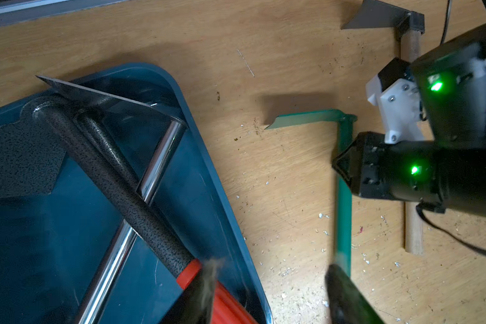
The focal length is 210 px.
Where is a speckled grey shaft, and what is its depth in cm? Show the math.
Pixel: (52, 113)
Endpoints: (40, 101), (186, 266)
Apparent size = sqrt((186 - 40)**2 + (266 - 101)**2) = 220 px
Real size ~ 22.7 cm
Distance from the camera = focal length * real size / apparent size = 210 * 22.7 / 220 = 21.7 cm
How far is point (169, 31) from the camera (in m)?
0.330
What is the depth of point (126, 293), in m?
0.270
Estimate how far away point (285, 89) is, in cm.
33.4
